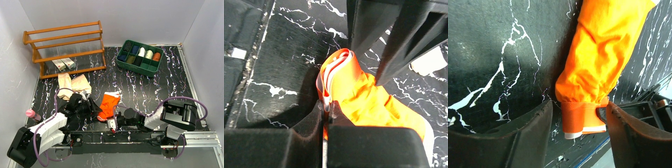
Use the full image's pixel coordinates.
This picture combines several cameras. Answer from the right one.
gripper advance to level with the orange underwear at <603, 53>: 3.7 centimetres.
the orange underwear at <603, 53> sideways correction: Right 2.4 centimetres.
